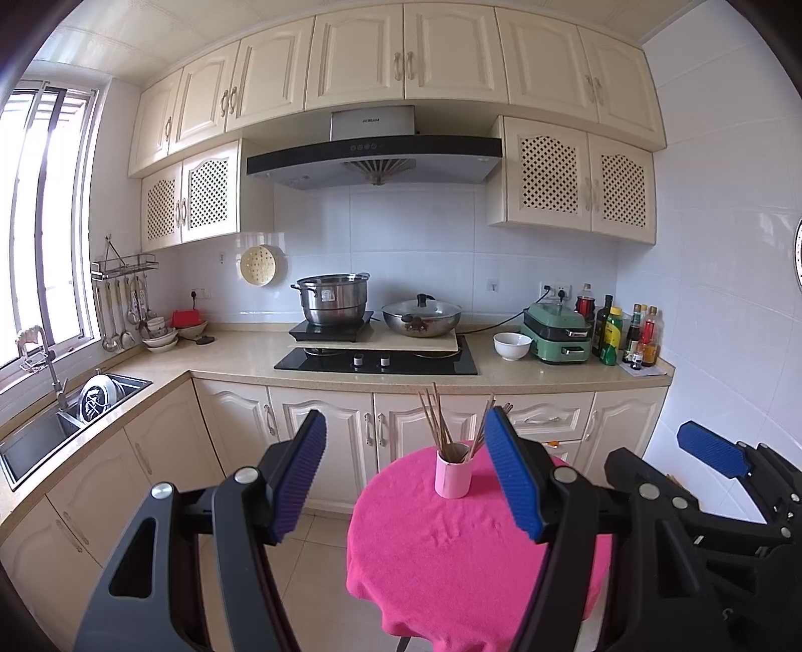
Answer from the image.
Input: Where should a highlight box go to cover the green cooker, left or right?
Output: right
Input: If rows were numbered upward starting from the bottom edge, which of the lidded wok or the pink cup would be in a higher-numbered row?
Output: the lidded wok
